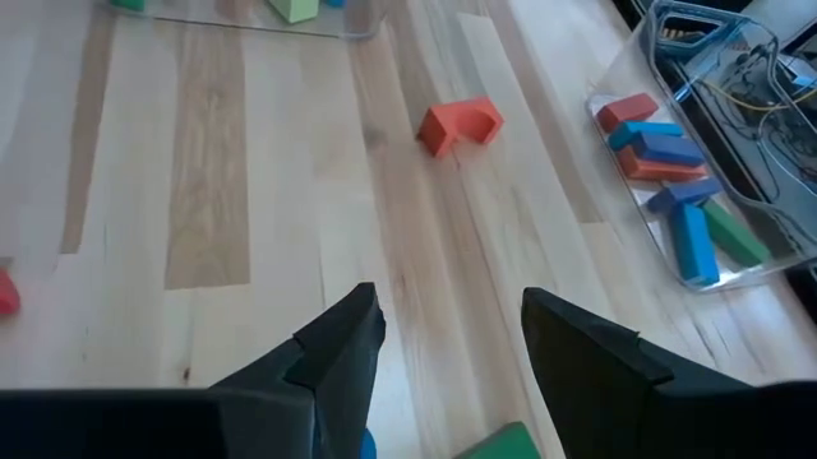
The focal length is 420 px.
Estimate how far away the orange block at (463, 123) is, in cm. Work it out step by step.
Physical span ~ 6.9 cm
Endpoints: (419, 135), (498, 114)
Span in the image = sqrt((498 - 419)**2 + (135 - 114)**2) = 82 px
Depth = focal length * physical span / span in the image = 420 * 6.9 / 82 = 35.3 cm
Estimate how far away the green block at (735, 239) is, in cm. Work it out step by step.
Physical span ~ 7.2 cm
Endpoints: (701, 205), (759, 263)
Span in the image = sqrt((759 - 701)**2 + (263 - 205)**2) = 82 px
Depth = focal length * physical span / span in the image = 420 * 7.2 / 82 = 36.9 cm
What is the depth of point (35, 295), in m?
0.21
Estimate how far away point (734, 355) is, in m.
0.34
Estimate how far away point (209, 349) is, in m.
0.23
